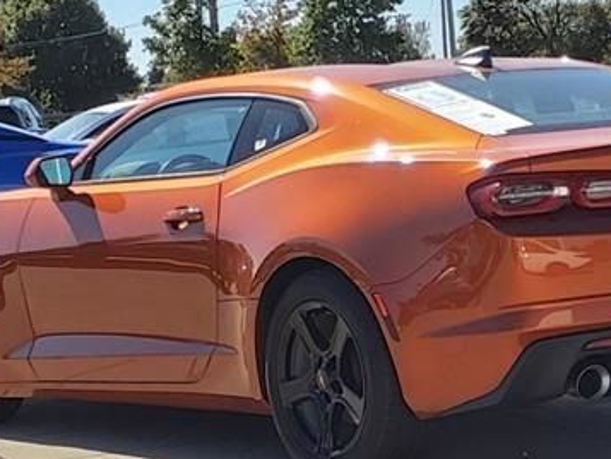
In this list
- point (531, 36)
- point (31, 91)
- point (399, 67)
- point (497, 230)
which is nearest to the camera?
point (497, 230)

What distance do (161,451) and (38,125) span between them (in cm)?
1713

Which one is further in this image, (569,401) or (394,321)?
(569,401)

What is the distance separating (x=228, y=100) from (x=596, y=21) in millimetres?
59961

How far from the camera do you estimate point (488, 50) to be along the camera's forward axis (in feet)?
19.6

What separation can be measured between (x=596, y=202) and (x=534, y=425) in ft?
5.35

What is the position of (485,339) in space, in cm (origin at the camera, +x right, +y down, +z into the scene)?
(55, 34, 462)

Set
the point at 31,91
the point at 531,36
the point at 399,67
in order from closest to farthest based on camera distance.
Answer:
the point at 399,67
the point at 531,36
the point at 31,91

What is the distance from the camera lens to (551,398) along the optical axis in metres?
4.73

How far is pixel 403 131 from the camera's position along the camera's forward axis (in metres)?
5.08

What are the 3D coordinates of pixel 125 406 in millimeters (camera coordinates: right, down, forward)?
(-845, 835, 7198)

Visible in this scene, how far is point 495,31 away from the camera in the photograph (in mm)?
66329

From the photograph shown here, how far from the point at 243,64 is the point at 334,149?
39232 mm

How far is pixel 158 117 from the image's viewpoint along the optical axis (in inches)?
245

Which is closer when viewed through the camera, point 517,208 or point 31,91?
point 517,208

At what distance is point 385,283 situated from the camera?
481cm

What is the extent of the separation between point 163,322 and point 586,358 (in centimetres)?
185

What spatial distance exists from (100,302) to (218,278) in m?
0.77

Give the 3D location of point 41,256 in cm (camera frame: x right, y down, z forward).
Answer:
(-109, 11, 635)

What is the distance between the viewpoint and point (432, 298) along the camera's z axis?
15.4 ft

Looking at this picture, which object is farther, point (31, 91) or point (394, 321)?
point (31, 91)

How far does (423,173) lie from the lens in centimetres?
482

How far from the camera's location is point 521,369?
181 inches
